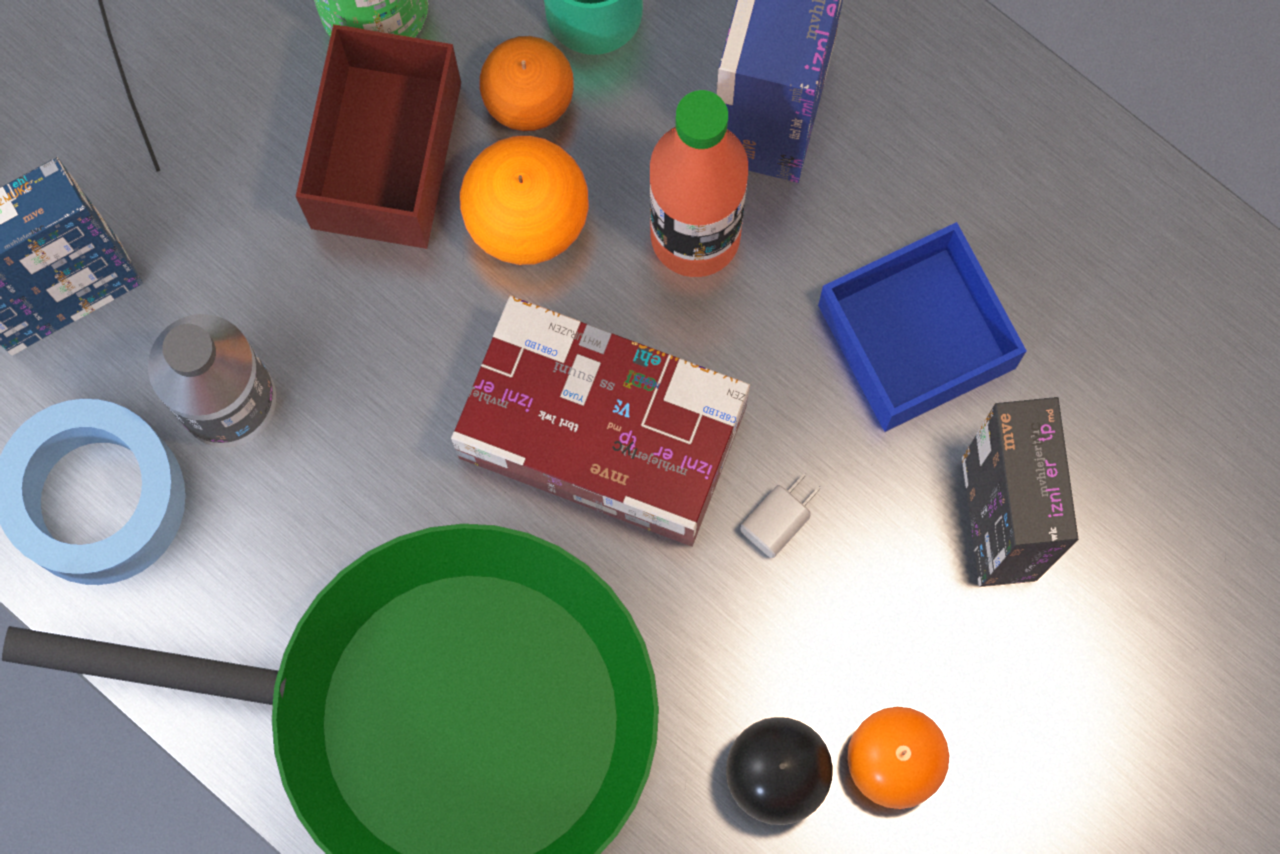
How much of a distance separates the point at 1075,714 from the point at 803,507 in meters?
0.217

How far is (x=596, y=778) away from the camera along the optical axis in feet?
4.979

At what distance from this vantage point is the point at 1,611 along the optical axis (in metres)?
2.502

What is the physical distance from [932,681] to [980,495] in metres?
0.127

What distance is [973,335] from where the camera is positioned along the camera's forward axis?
1.579 m

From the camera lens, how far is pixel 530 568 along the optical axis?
5.019ft

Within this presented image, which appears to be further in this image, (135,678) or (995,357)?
(995,357)

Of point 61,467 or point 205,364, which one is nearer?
point 205,364

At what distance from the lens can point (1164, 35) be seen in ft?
8.631

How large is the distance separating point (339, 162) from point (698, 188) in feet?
0.965

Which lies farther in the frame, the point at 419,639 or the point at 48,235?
the point at 419,639

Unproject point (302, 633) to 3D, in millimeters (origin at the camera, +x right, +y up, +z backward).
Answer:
(-211, -129, -1501)

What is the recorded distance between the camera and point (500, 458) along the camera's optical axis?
1507 mm

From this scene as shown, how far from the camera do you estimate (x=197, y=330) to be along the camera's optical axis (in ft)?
4.743

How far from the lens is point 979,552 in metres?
1.529

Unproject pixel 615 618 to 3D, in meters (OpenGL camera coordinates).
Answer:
(-0.015, -0.120, -1.508)

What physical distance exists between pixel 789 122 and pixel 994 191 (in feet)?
0.594
